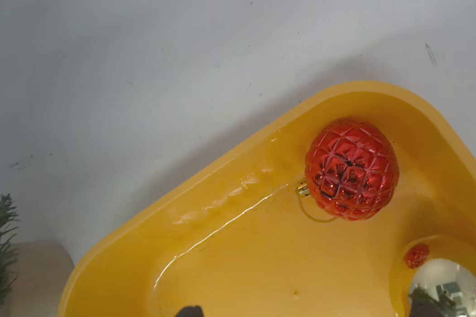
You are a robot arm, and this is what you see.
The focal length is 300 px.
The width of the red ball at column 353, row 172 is 5.2 centimeters.
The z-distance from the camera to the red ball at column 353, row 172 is 16.6 centimeters.
